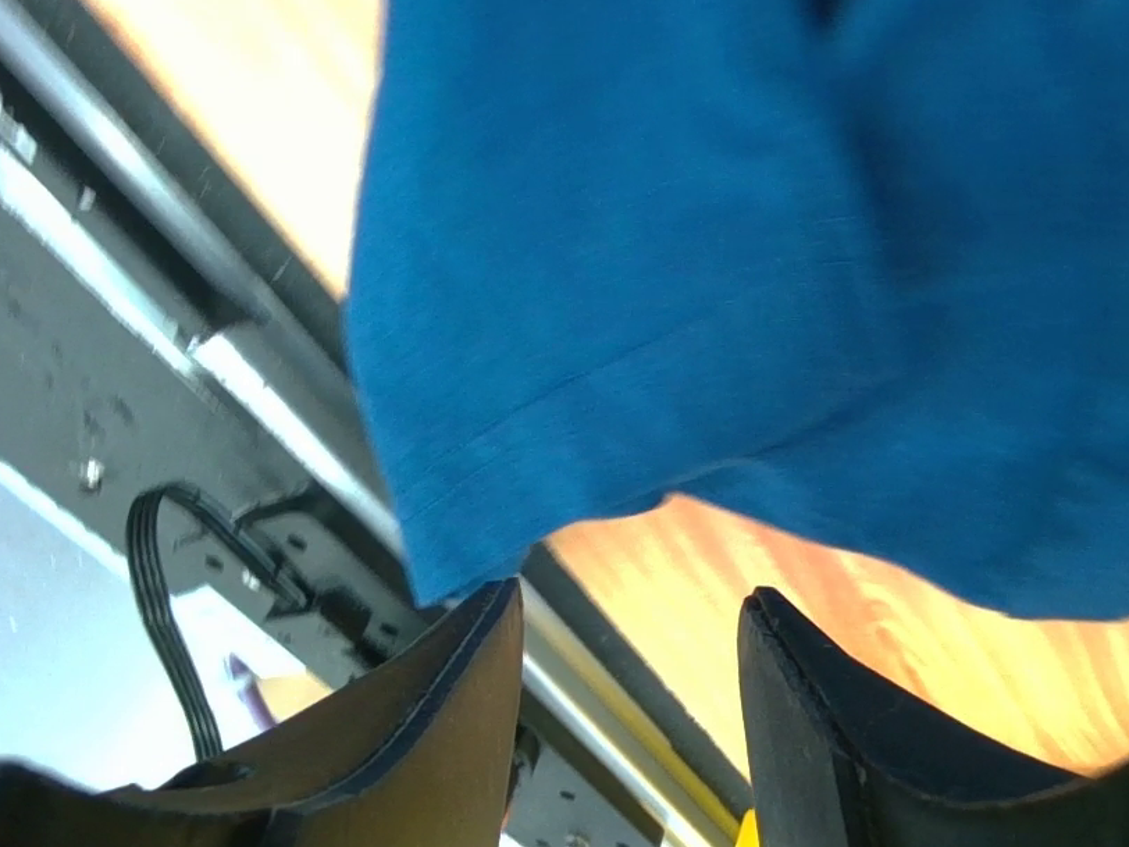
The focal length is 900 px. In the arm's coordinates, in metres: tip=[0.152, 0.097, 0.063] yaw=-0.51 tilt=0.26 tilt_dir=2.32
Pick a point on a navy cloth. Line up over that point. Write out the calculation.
Navy cloth: at (1021, 285)
Where the gripper would land: (671, 461)
Offset right in the picture ≈ 0.054 m
Offset up in the picture ≈ 0.036 m
Picture right, in the arm's axes = (cos(yaw), sin(yaw)) = (cos(-0.51), sin(-0.51)) = (0.873, -0.488)
Picture up, in the arm's axes = (-sin(yaw), cos(yaw)) = (0.488, 0.873)
Move = offset right × picture right + offset up × picture up = 0.054 × (0.873, -0.488) + 0.036 × (0.488, 0.873) = (0.065, 0.005) m
Goal = tip + move = (0.152, 0.097) + (0.065, 0.005) = (0.217, 0.102) m
Length of the move = √(0.065² + 0.005²) = 0.065 m
Lined up before the move (within 0.02 m)? 0.065 ≥ 0.02, so no
